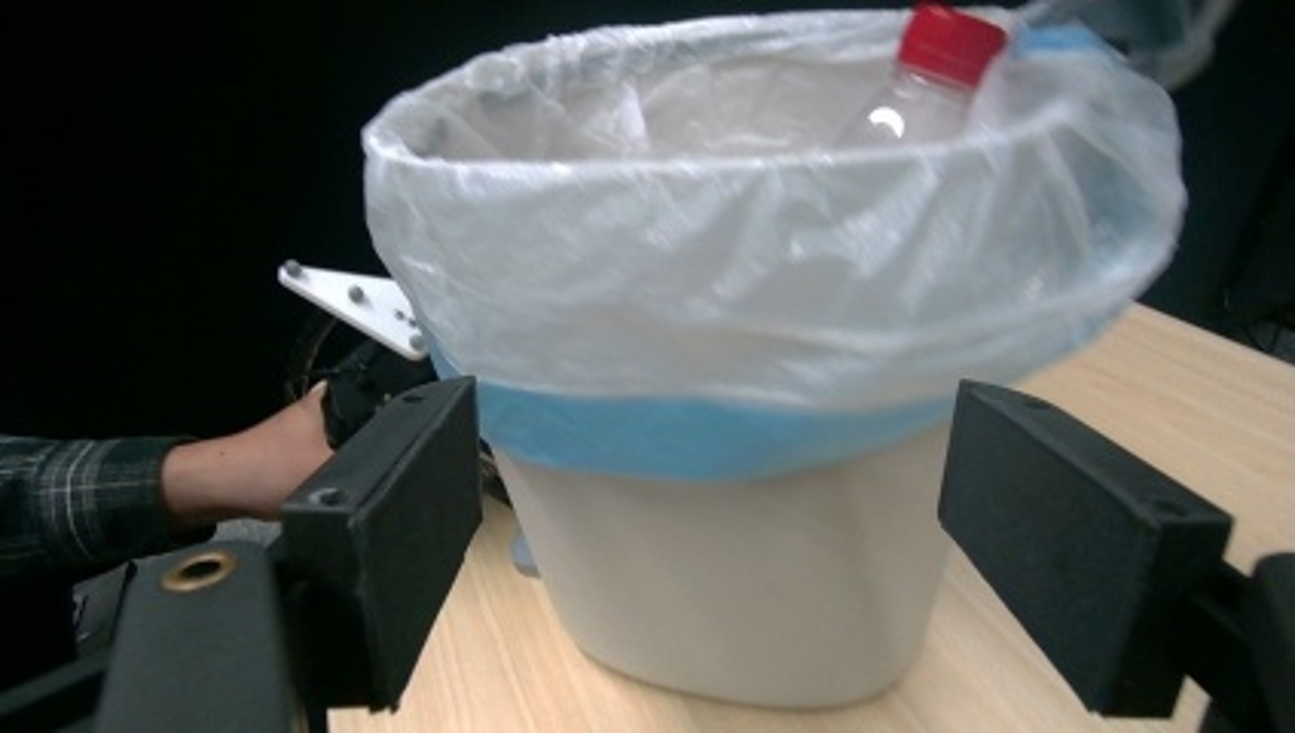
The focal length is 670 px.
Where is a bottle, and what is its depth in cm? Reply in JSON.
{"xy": [951, 44], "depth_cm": 18.7}
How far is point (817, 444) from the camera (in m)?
0.17
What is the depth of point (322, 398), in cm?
33.9
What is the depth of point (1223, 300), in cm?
134.2
